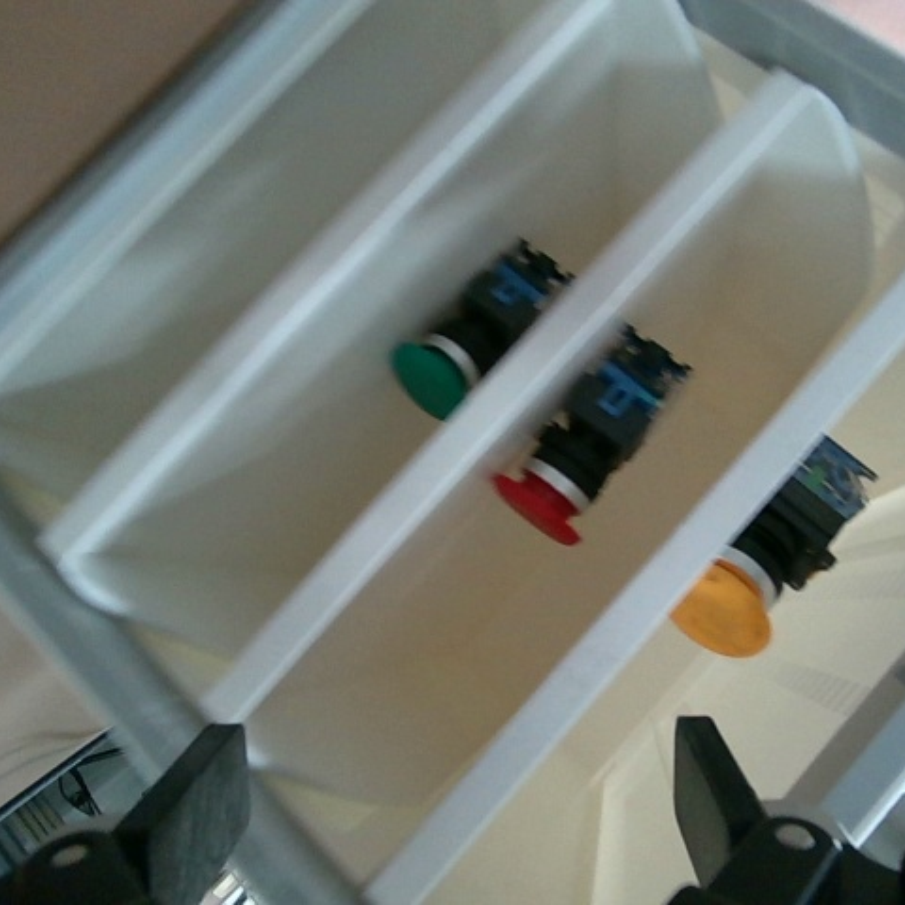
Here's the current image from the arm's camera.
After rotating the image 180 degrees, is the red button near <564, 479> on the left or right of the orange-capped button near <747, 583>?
right
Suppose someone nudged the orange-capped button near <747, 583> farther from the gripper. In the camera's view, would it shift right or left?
right
